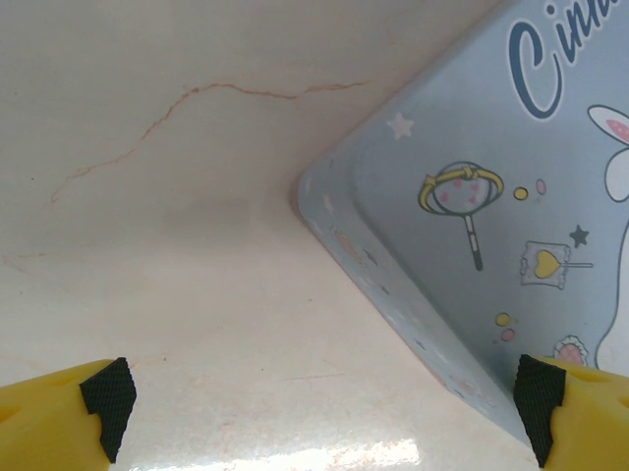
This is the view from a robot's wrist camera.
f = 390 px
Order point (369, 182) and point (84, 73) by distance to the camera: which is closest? Point (369, 182).
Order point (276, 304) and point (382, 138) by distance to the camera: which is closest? Point (382, 138).
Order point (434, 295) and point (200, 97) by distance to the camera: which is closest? Point (434, 295).
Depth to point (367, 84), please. 16.1 centimeters.
